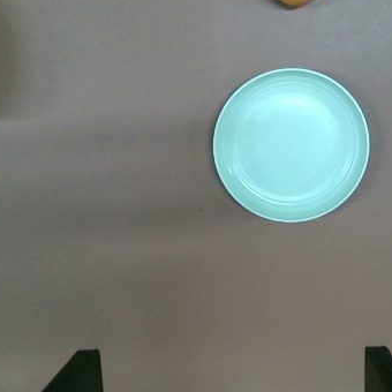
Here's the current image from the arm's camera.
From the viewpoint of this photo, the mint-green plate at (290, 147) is 56.9 centimeters away.
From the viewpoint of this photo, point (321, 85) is 53.6 centimeters away.
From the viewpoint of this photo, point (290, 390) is 68.2 centimeters away.
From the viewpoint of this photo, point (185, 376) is 70.6 centimeters away.
